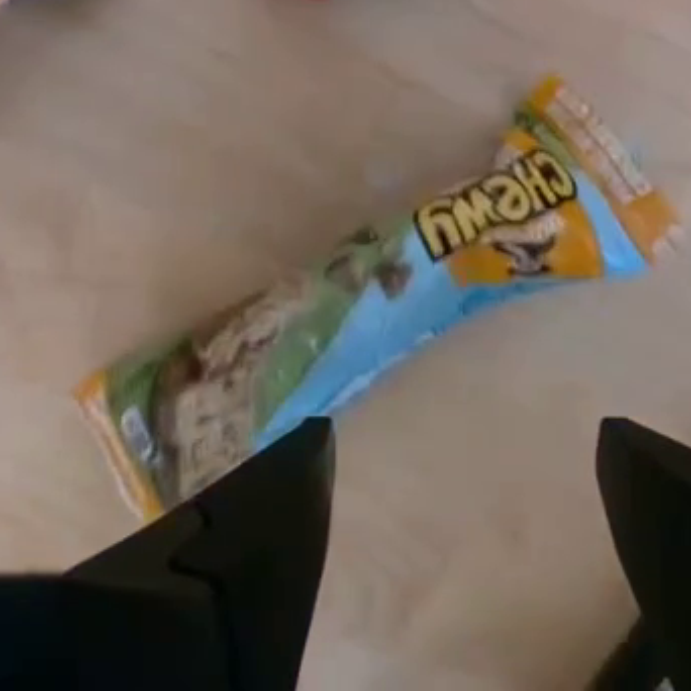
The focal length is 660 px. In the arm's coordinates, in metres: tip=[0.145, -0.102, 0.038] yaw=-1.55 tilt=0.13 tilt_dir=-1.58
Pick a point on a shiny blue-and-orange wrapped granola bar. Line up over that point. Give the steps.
Shiny blue-and-orange wrapped granola bar: at (382, 298)
Where the gripper would land: (423, 339)
Offset right in the picture ≈ -0.011 m
Offset up in the picture ≈ 0.014 m
Picture right, in the arm's axes = (cos(yaw), sin(yaw)) = (cos(-1.55), sin(-1.55)) = (0.021, -1.000)
Picture up, in the arm's axes = (-sin(yaw), cos(yaw)) = (1.000, 0.021)
Move = offset right · picture right + offset up · picture up = -0.011 · (0.021, -1.000) + 0.014 · (1.000, 0.021) = (0.014, 0.011) m
Goal = tip + move = (0.145, -0.102) + (0.014, 0.011) = (0.159, -0.091) m
Distance to move = √(0.014² + 0.011²) = 0.018 m
Lined up before moving (within 0.02 m)? 0.018 < 0.02, so yes
